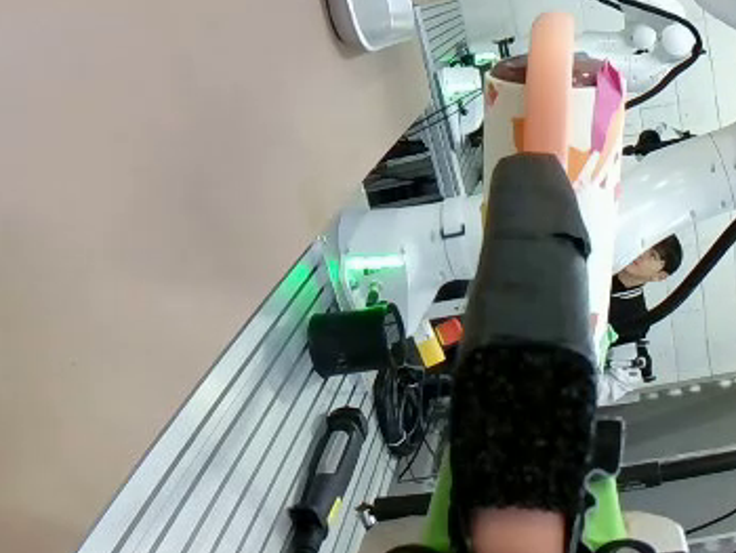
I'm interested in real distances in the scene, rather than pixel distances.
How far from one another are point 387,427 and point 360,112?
51.3 centimetres

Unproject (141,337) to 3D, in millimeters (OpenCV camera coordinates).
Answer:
(-110, 30, 359)

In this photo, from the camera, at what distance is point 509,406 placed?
9.2cm

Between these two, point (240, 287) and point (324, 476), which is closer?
point (240, 287)

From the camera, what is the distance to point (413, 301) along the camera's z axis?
3.468 ft

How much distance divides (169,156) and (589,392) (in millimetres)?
350

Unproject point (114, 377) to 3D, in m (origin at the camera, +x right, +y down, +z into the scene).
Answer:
(-0.115, 0.046, 0.333)

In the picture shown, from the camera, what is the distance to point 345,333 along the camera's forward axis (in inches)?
35.98

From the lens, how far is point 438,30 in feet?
7.511

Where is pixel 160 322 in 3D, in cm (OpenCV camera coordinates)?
(-10.5, 2.4, 37.6)

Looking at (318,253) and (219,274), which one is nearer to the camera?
(219,274)

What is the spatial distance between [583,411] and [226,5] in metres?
0.466

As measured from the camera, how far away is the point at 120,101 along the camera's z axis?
36.6 cm

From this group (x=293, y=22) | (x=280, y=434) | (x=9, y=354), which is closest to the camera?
(x=9, y=354)

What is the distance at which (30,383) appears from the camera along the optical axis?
27.8cm

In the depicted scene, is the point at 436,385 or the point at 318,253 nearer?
the point at 318,253

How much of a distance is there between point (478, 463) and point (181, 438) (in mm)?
570

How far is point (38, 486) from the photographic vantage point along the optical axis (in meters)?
0.271

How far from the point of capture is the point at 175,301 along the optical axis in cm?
39.1

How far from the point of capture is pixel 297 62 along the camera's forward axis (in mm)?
610

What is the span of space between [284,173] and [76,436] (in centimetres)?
30.3

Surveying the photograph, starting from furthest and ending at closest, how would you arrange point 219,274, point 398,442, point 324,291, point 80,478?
point 398,442, point 324,291, point 219,274, point 80,478

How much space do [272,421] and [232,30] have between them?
0.425 meters
